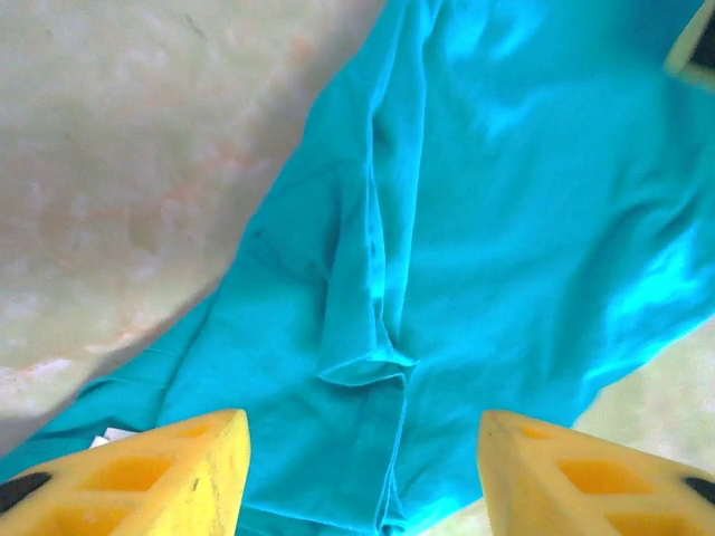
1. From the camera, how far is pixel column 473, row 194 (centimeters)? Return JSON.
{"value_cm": 23.1}
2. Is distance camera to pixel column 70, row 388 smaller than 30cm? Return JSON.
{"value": true}
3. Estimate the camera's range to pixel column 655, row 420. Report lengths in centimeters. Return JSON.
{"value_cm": 25.3}
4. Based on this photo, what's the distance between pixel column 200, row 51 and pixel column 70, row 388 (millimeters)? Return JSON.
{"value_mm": 171}
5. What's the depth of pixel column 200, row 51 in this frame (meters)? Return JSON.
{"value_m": 0.212}
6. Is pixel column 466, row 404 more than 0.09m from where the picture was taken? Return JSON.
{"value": true}
